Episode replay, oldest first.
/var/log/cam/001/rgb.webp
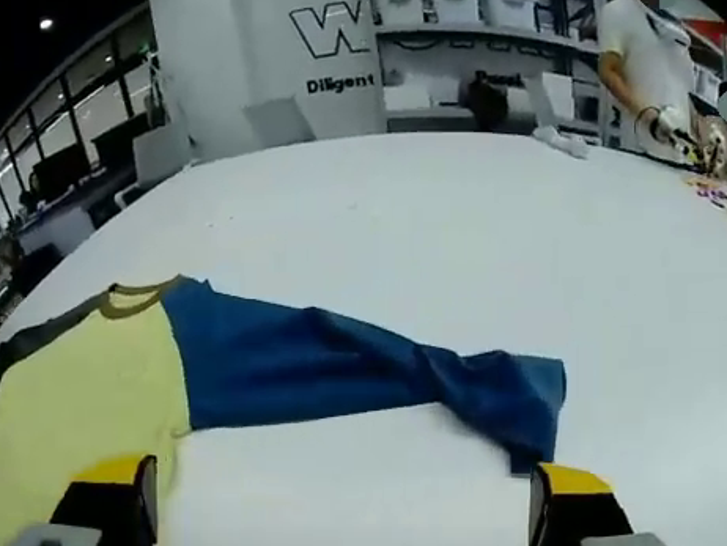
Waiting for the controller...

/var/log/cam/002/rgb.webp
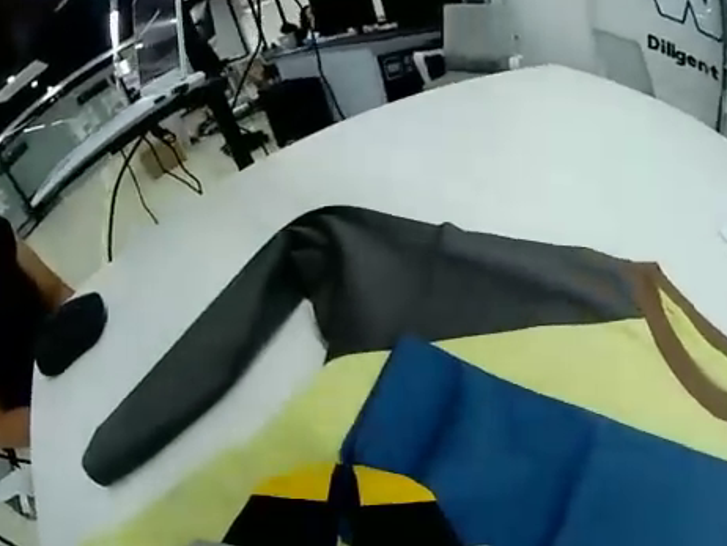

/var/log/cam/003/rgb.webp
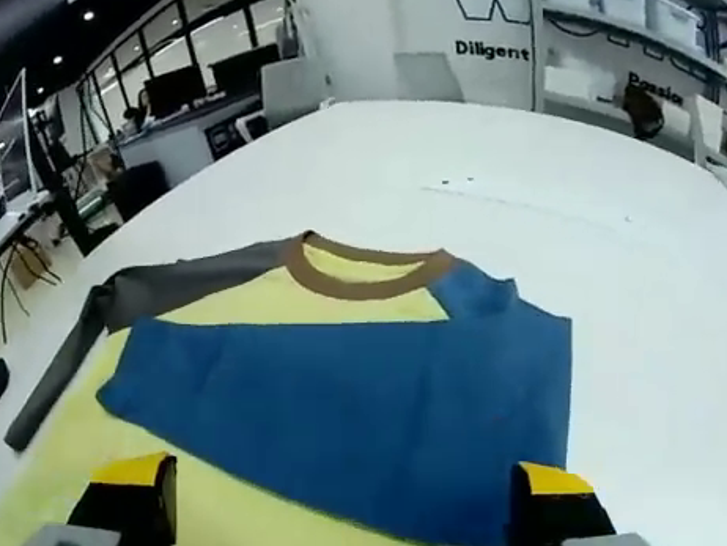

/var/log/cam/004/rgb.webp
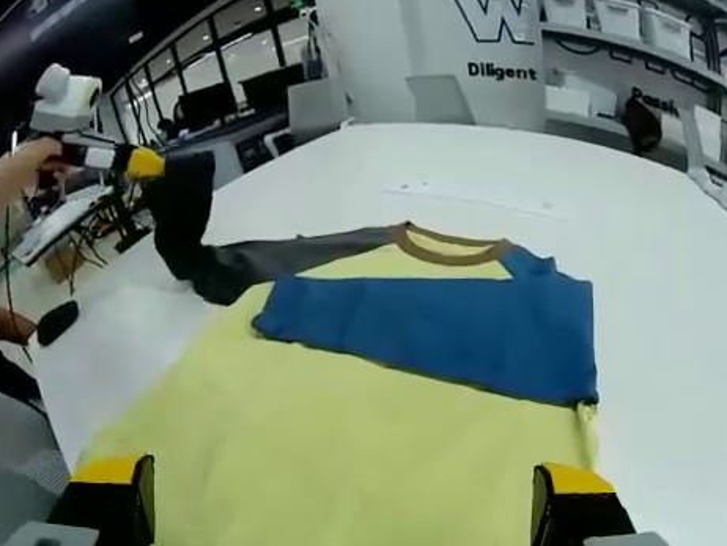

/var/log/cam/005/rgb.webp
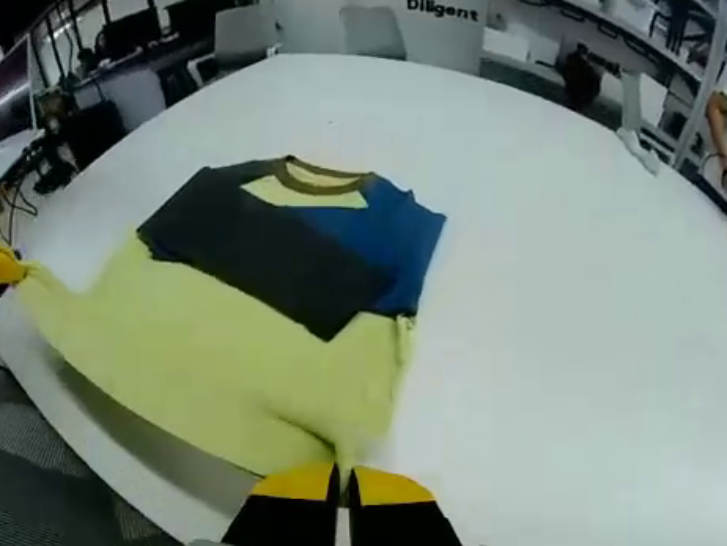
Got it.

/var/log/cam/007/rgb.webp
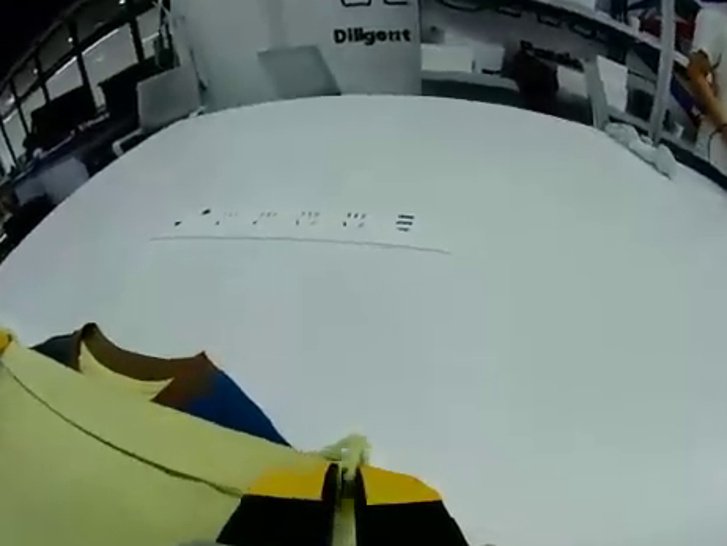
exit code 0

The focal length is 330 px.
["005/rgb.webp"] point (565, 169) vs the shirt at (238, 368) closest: The shirt at (238, 368).
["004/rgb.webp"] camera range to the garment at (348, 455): 19 centimeters.
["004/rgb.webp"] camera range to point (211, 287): 37 centimeters.
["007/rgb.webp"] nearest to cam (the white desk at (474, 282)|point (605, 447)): Point (605, 447).
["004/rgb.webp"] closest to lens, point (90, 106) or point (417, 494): Point (417, 494).
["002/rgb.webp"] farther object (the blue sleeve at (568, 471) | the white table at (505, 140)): The white table.
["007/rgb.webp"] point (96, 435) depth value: 12 centimeters.
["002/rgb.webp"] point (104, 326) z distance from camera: 22 centimeters.
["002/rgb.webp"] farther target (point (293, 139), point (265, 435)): Point (293, 139).
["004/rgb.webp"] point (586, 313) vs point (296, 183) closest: Point (586, 313).
